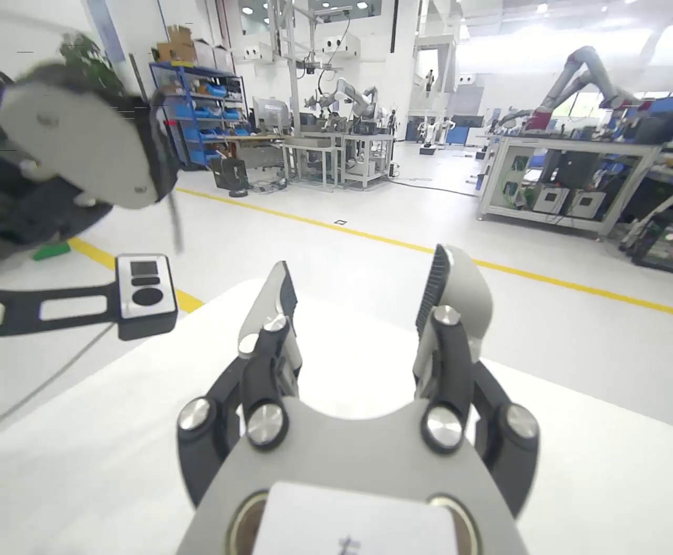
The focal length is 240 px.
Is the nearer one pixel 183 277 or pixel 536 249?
pixel 183 277

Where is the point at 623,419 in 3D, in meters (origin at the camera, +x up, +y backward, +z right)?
(-0.215, -0.313, 0.359)

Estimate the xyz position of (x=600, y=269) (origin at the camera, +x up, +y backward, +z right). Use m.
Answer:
(-0.082, -1.980, 2.057)

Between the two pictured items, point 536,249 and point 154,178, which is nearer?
point 154,178

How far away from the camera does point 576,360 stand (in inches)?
47.41

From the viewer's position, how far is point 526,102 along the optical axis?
508.2 cm

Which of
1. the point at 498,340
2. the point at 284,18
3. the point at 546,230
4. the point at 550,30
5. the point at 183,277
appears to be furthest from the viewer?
the point at 550,30

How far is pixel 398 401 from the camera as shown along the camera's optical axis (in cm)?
32.4

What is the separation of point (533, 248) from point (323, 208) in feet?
7.707

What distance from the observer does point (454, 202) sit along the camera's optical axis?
3.521 m

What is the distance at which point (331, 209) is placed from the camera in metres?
3.048

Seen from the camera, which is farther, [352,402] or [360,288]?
[360,288]

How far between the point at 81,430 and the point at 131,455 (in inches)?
3.12

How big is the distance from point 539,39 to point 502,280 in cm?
607.2

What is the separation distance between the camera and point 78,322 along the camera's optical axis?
0.170 m

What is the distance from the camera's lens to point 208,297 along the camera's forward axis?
1.495 meters

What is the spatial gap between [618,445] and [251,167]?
4866 mm

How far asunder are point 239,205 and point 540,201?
11.753 feet

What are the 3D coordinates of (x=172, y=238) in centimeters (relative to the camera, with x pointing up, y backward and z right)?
(18.9, -212.7, -167.2)

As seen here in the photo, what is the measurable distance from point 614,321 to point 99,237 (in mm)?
3920

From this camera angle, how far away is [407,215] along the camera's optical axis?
9.659 ft

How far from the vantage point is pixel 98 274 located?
1.615 metres

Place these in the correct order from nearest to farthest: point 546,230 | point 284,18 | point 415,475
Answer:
point 415,475
point 546,230
point 284,18
